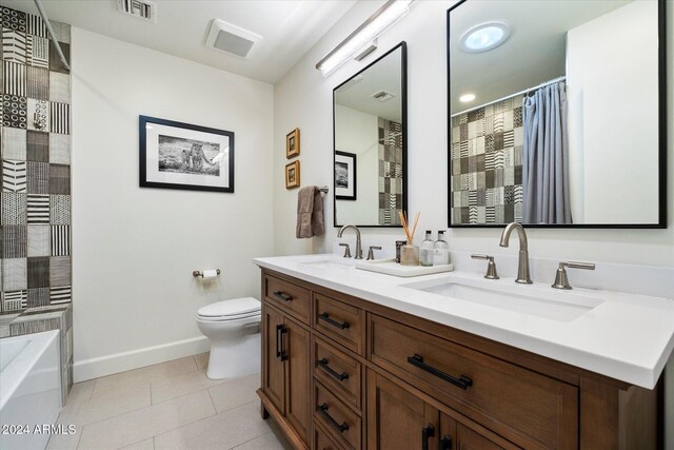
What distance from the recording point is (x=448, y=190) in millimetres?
1312

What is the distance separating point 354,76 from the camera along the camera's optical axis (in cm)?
184

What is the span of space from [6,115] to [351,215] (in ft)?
7.46

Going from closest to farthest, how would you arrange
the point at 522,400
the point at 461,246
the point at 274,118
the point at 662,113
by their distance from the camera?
1. the point at 522,400
2. the point at 662,113
3. the point at 461,246
4. the point at 274,118

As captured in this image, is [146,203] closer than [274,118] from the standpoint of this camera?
Yes

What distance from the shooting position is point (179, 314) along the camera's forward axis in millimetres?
2406

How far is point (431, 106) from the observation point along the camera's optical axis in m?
1.39

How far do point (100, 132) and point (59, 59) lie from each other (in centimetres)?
50

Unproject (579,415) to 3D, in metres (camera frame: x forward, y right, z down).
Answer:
(0.47, 0.39, 0.31)

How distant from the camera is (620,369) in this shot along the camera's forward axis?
16.6 inches

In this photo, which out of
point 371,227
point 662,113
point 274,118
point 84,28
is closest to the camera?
point 662,113

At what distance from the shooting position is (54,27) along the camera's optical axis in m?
1.99

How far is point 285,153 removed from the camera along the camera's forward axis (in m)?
2.66

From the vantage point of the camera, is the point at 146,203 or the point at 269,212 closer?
the point at 146,203

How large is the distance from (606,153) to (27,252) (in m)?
3.04

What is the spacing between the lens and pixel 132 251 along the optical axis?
7.33 feet

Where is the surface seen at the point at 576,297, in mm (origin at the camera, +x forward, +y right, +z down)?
(816, 669, 203)

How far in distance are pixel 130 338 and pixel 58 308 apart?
0.51 m

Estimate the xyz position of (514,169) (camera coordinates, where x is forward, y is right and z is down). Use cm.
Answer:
(111, 67, -21)

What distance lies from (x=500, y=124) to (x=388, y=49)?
834 mm

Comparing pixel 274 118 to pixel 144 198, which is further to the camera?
pixel 274 118

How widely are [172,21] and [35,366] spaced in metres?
2.11

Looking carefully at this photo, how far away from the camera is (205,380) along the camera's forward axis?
2.03 m
